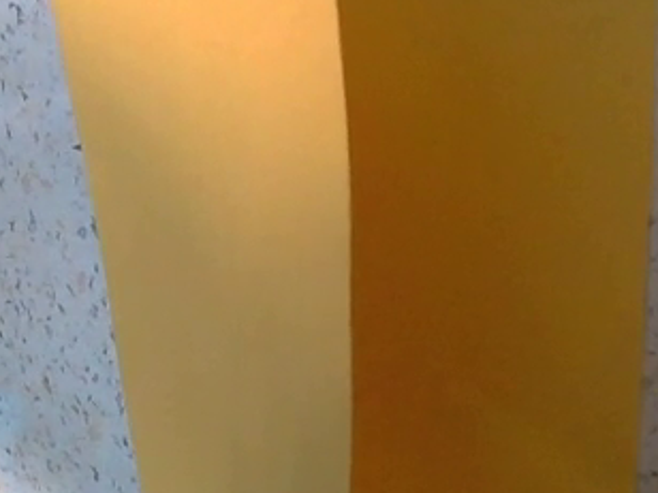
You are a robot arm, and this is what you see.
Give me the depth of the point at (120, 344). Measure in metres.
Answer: That's 0.161 metres.
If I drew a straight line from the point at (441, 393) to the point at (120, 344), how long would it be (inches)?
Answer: Somewhere around 3.2 inches.
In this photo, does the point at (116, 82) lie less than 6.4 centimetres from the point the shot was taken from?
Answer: No.
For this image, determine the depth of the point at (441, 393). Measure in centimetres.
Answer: The point at (441, 393) sits about 10.3 centimetres away.
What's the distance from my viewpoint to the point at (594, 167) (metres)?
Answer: Depth: 0.087 metres.
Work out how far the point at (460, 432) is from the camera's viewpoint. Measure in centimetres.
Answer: Close to 10.2 centimetres.
